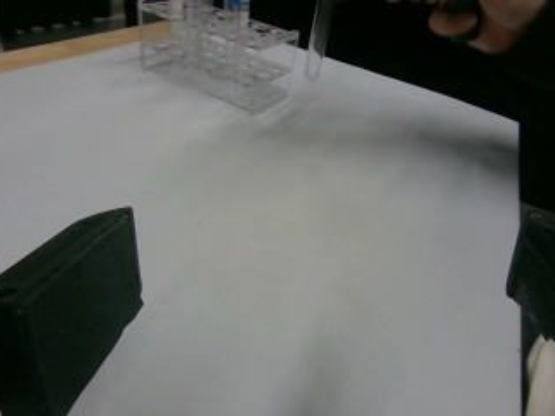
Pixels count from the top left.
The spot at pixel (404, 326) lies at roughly 219 mm from the camera.
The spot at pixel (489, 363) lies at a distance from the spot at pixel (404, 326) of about 50 mm.
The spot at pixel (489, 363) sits 209 mm from the camera.
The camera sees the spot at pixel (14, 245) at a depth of 223 mm.
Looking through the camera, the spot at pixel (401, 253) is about 267 mm away.
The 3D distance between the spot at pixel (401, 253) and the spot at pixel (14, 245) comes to 247 mm.
